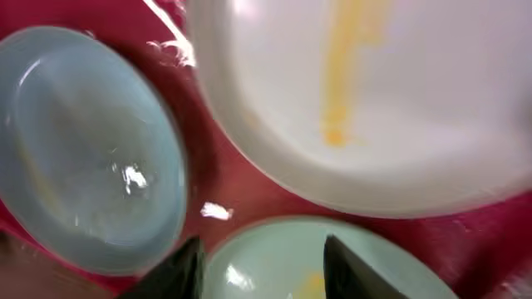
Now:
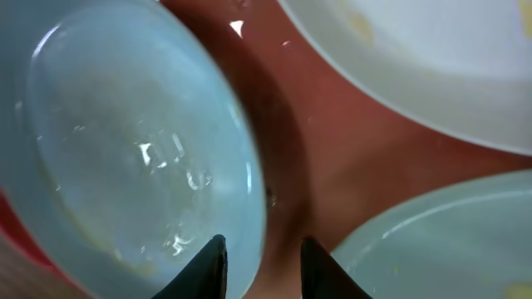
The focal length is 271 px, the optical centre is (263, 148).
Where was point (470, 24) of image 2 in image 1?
[354, 58]
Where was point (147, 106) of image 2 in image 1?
[156, 131]
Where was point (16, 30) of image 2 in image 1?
[47, 87]
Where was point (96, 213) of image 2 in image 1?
[117, 223]
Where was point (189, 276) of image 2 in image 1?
on the gripper
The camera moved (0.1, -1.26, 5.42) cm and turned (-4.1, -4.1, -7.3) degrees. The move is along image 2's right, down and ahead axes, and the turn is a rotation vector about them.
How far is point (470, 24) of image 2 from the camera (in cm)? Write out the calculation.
In image 1: (354, 58)
Lens distortion: small
Without the rotation = (354, 58) rotated by (4.1, 4.1, 7.3) degrees = (392, 47)
Parallax in x = 392 - 470 = -78 px
Pixels from centre = 392 - 263 = 129 px
Depth = (focal length * move right - pixels from centre * move ahead) / parallax = (271 * 0.1 - 129 * 5.42) / (-78) = (27.1 - 699.18) / (-78) = -672.08 / (-78) = 8.6 cm
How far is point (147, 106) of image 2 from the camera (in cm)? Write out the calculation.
In image 1: (156, 131)
Lens distortion: small
Without the rotation = (156, 131) rotated by (4.1, 4.1, 7.3) degrees = (181, 100)
Parallax in x = 181 - 147 = 34 px
Pixels from centre = 181 - 263 = -82 px
Depth = (focal length * move right - pixels from centre * move ahead) / parallax = (271 * 0.1 - (-82) * 5.42) / 34 = (27.1 - (-444.44)) / 34 = 471.54 / 34 = 13.9 cm
